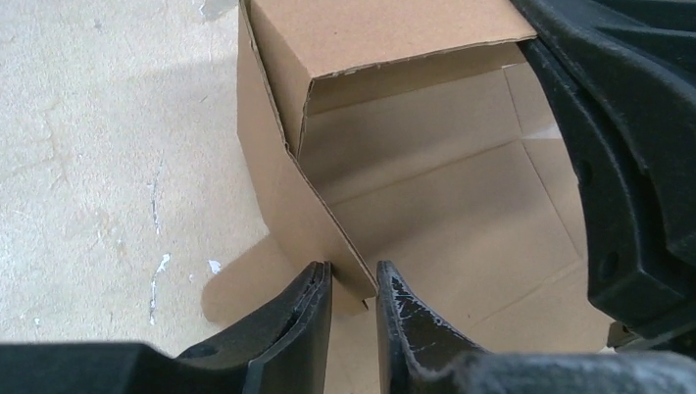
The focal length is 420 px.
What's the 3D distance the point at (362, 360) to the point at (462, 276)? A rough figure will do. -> 7 centimeters
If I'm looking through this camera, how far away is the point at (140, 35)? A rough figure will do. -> 22 centimeters
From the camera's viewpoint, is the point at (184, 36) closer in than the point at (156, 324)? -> No
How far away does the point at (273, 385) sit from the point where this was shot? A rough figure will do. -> 7 centimeters
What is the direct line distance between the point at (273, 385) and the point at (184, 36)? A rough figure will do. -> 22 centimeters
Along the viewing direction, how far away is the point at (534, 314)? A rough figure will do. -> 24 centimeters
